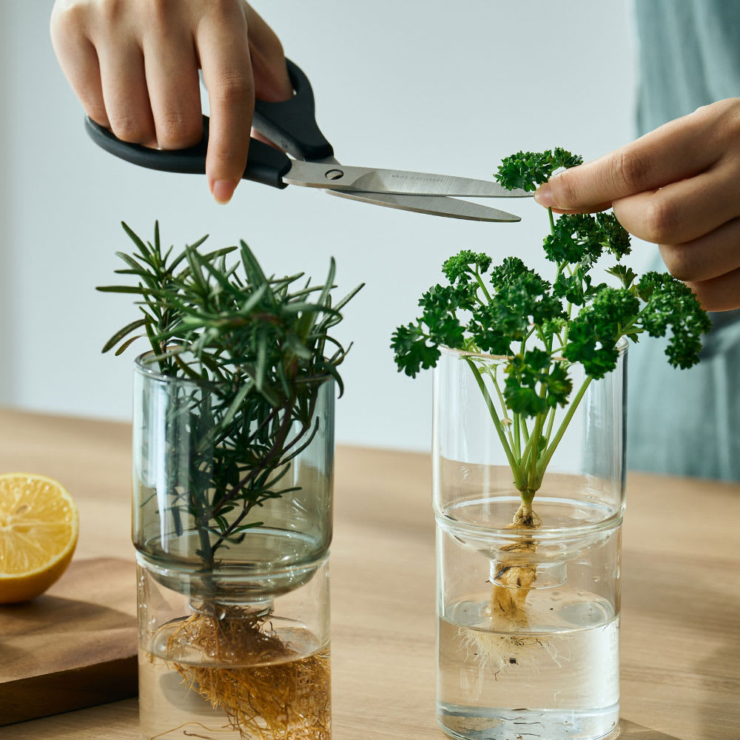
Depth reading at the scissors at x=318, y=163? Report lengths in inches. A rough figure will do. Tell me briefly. 25 inches or so.
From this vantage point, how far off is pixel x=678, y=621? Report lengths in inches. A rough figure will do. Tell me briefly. The depth is 26 inches.
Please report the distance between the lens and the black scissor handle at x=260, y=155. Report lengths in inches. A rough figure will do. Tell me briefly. Close to 25 inches.
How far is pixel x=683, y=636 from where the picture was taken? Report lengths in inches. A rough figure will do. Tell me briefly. 25 inches from the camera.
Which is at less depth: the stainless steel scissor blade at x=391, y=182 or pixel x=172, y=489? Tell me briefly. Pixel x=172, y=489, it seems.
